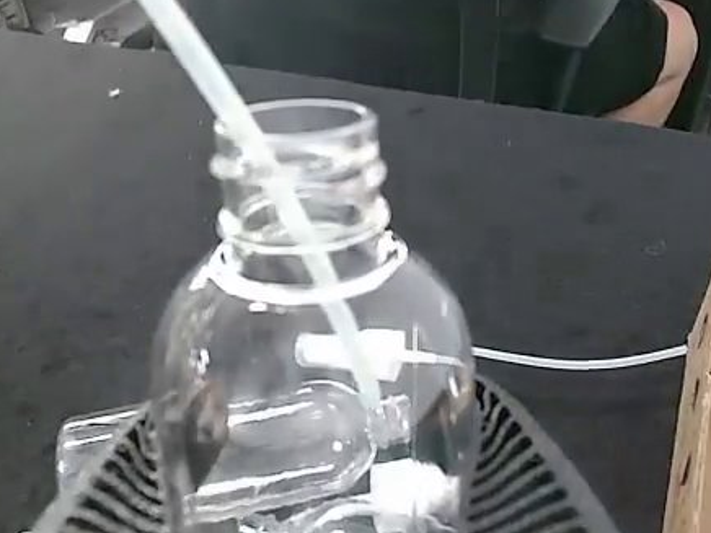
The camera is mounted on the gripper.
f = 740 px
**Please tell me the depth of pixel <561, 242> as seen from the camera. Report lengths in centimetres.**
around 32.1 cm

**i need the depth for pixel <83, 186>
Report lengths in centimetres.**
around 38.1 cm

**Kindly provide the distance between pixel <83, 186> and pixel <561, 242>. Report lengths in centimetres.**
around 23.7 cm

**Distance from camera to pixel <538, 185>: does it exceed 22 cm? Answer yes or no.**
yes

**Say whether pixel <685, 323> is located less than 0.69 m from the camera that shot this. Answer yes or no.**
yes

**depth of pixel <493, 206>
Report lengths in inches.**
around 13.5 in

